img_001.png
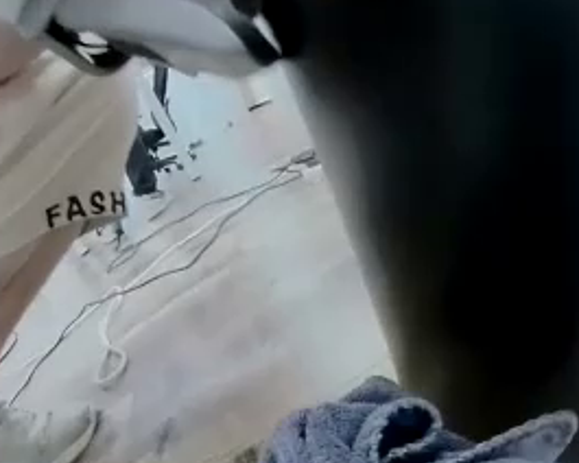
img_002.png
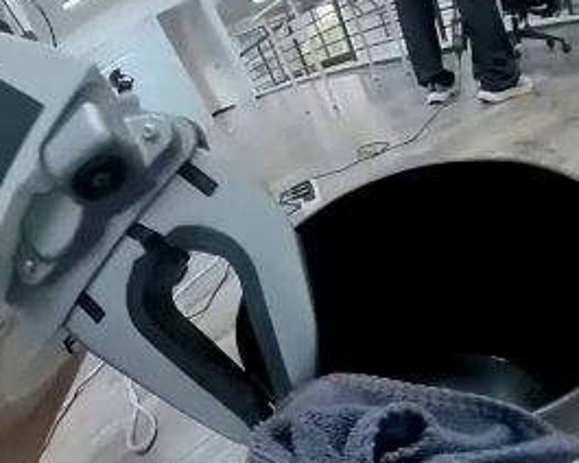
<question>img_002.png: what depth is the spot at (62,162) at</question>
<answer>4.1 inches.</answer>
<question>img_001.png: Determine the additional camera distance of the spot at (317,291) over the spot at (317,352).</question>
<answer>3.9 inches.</answer>
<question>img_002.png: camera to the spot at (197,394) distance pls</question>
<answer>4.7 inches.</answer>
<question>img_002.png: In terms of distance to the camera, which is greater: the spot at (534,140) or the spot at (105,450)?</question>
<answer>The spot at (534,140).</answer>
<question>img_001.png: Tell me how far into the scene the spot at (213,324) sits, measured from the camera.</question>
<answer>18.6 inches.</answer>
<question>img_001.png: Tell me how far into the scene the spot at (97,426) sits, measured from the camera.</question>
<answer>15.2 inches.</answer>
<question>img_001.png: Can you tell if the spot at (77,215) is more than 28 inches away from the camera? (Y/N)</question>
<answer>N.</answer>
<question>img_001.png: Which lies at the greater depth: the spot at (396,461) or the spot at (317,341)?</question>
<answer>The spot at (317,341).</answer>
